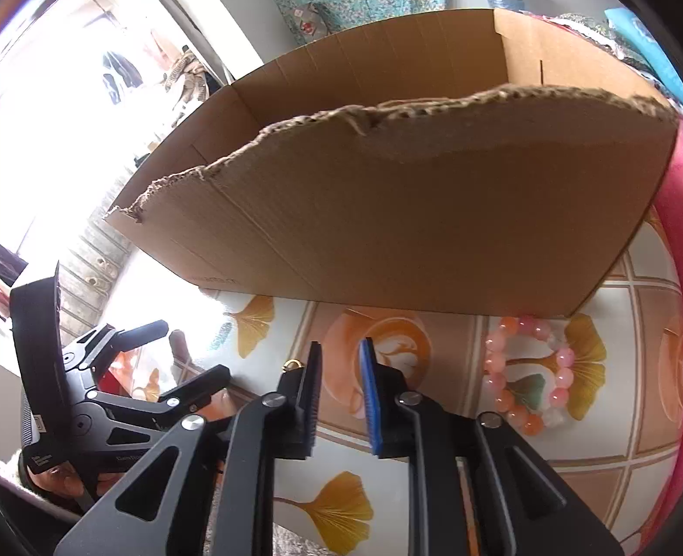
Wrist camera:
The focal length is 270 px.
What is the distance between the camera and the spot at pixel (130, 245)?
=> 1.853 m
What is the distance between the camera and the spot at pixel (237, 206)?
=> 0.089 m
What is the distance between the camera and the spot at pixel (222, 443)?
=> 0.063 m
What is the distance between the camera and the spot at pixel (276, 261)?
=> 0.126 m
What is the distance between the camera and the spot at pixel (180, 90)?
=> 1.320 m
What is the distance between the camera and the spot at pixel (361, 302)?
=> 0.146 m
distance from camera to the spot at pixel (309, 221)?
=> 0.089 m
What's the straight distance from the spot at pixel (309, 221) over to the spot at pixel (276, 261)?
=> 0.044 m
